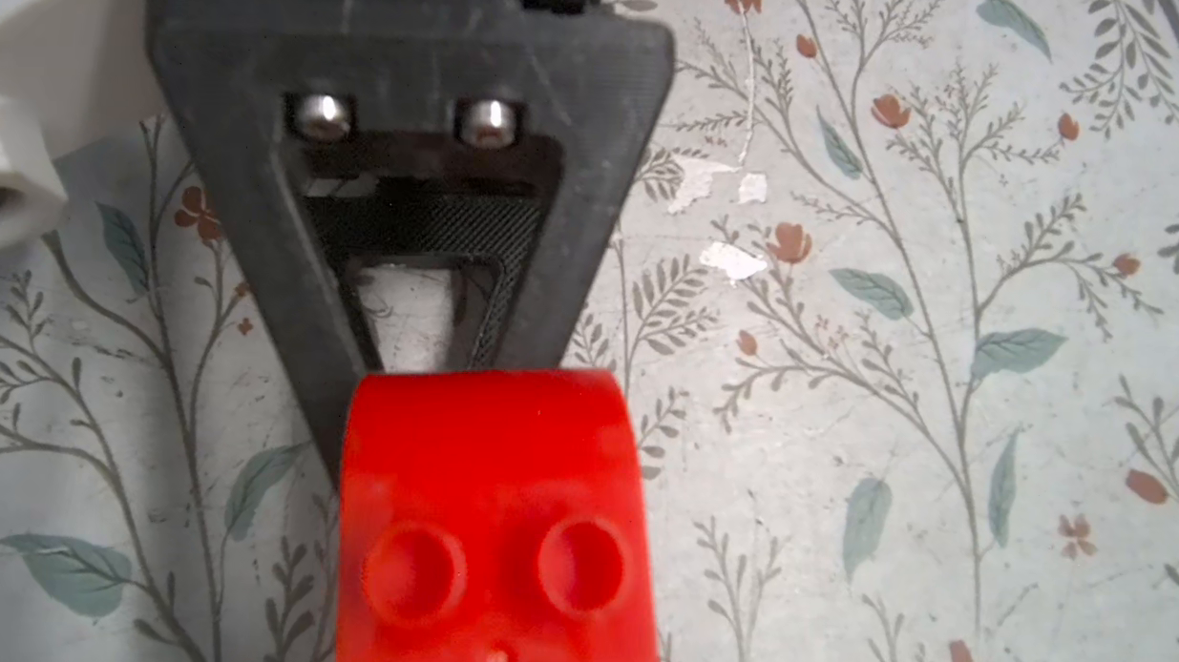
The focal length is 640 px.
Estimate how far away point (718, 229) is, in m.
0.184
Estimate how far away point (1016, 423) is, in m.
0.172
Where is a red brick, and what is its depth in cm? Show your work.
Pixel: (495, 612)
Endpoints: (337, 642), (657, 642)
Apparent size = 657 − 337 = 320 px
Real size ≈ 3.2 cm
Distance from the camera = focal length × real size ÷ apparent size = 640 × 3.2 ÷ 320 = 6.4 cm
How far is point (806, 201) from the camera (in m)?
0.187
